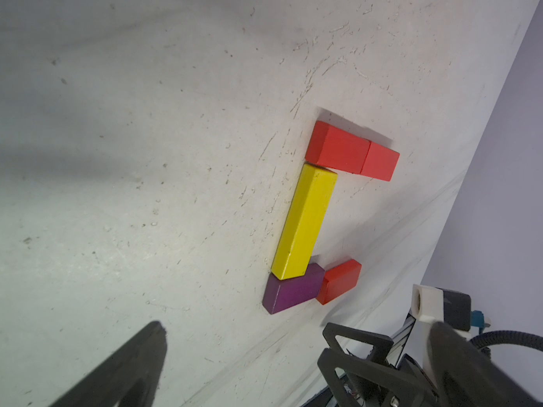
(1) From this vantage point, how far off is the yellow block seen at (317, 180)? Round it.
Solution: I'd say 20 centimeters.
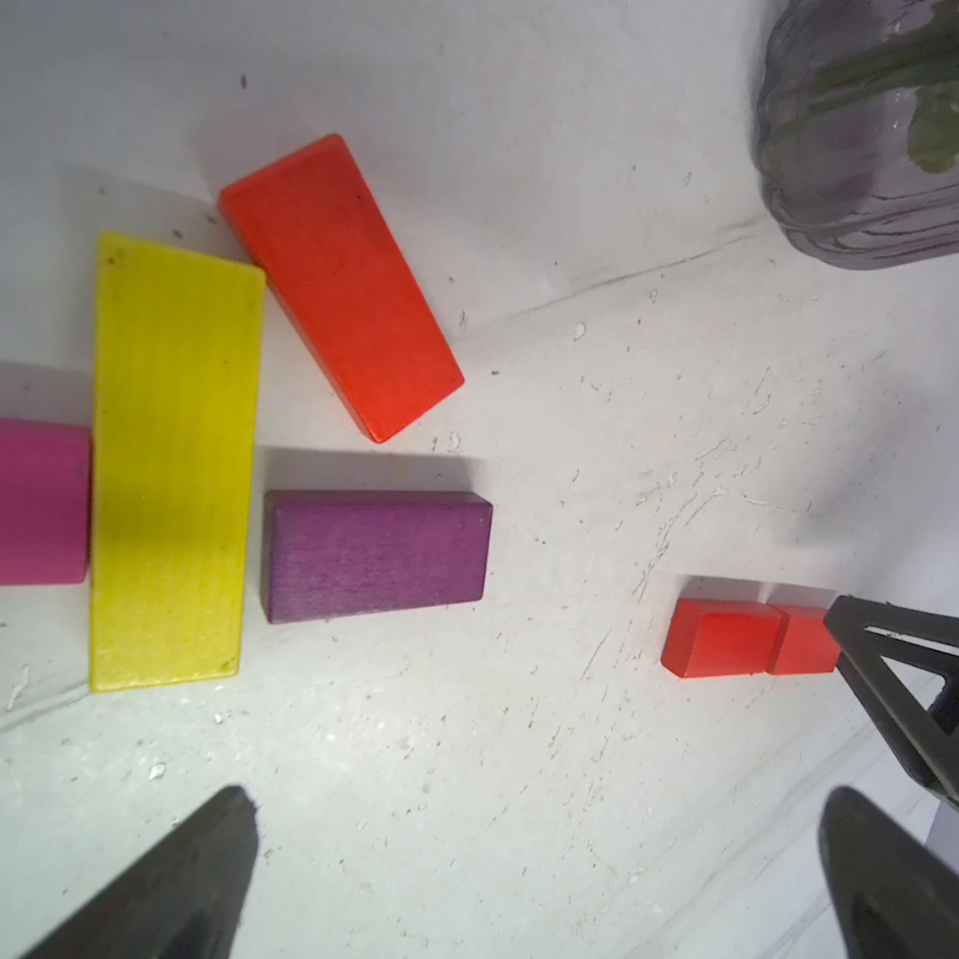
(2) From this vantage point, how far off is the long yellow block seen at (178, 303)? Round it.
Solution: I'd say 11 centimeters.
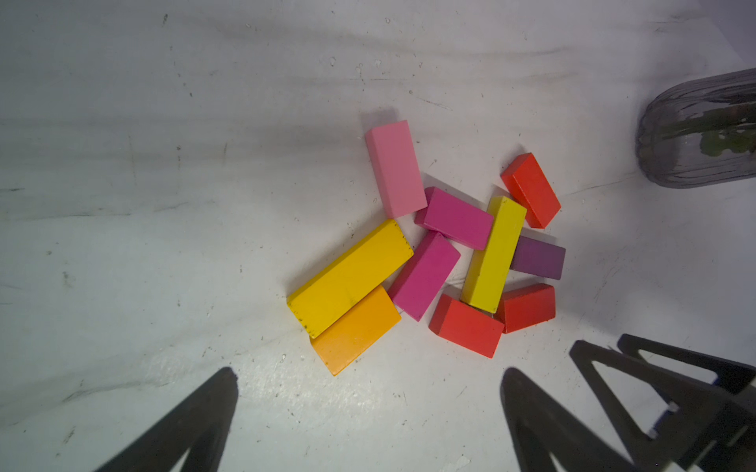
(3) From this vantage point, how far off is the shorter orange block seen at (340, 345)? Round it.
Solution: I'd say 18 centimeters.
